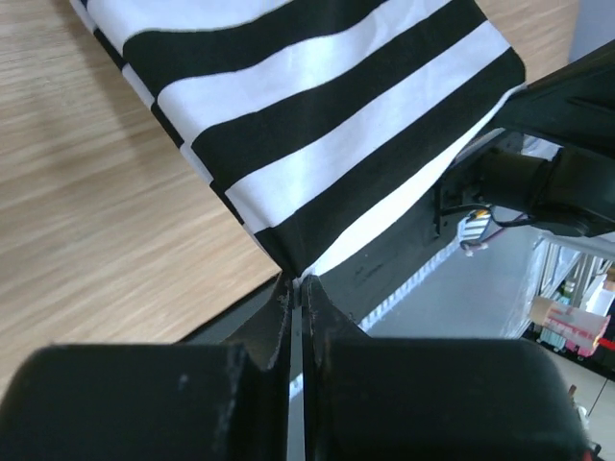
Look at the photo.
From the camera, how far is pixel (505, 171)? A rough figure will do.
Approx. 40 cm
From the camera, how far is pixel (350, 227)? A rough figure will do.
Approx. 15 cm
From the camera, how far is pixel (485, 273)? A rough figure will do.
Approx. 57 cm
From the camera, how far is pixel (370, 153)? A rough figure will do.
Approx. 16 cm
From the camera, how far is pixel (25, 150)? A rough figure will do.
Approx. 16 cm
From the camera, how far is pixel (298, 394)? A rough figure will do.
Approx. 8 cm
